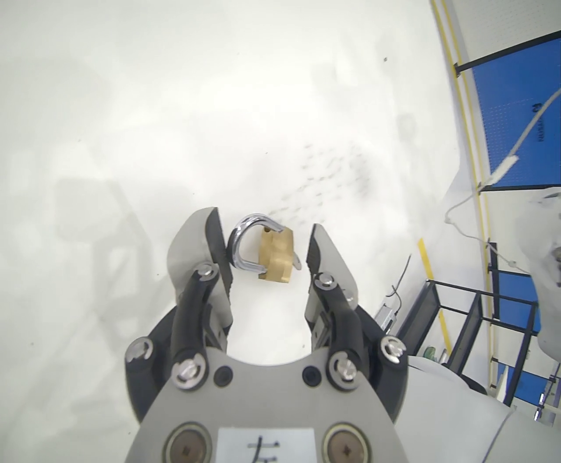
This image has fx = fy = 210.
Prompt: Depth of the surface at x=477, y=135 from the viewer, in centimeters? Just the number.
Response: 229.3

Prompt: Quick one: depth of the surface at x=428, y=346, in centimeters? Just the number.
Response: 219.3

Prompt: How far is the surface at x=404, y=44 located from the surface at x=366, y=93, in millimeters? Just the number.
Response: 139

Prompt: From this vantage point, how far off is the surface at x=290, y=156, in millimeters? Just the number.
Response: 187

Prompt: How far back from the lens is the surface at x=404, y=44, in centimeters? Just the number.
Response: 27.8

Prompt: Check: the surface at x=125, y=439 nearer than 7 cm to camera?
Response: No

